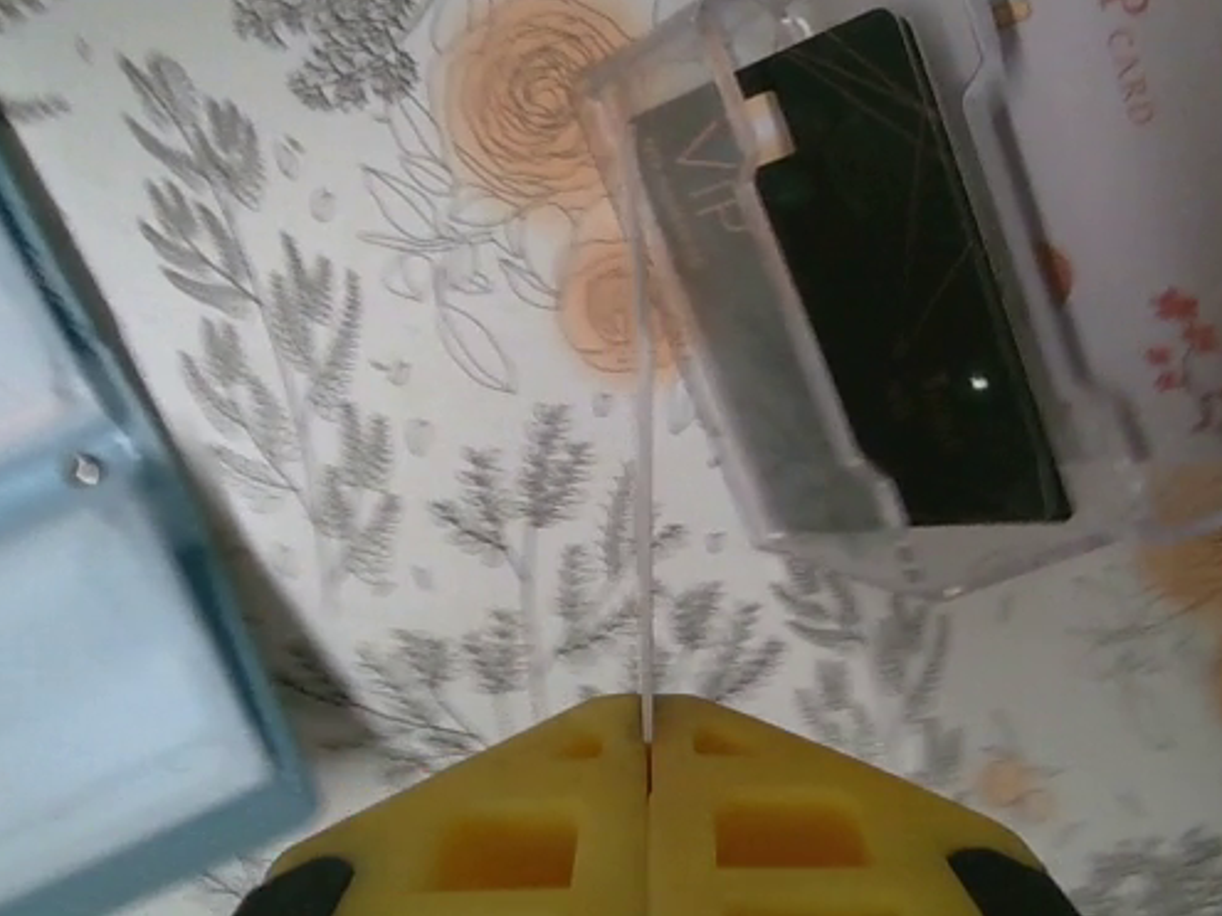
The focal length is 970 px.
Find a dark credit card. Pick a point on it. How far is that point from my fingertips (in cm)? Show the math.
Where the fingertips would meet: at (646, 744), depth ≈ 9.3 cm
Dark credit card: at (870, 216), depth ≈ 15.4 cm
Forward = object depth − fingertip depth = 15.4 − 9.3 = 6.1 cm
Right of the fingertips ≈ 3.7 cm
Down from the fingertips ≈ -6.1 cm
Total distance = √(forward² + right² + down²) = √(6.1² + 3.7² + (-6.1)²) = 9.4 cm
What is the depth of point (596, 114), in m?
0.184
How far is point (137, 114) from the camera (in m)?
0.175
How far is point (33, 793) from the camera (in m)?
0.176
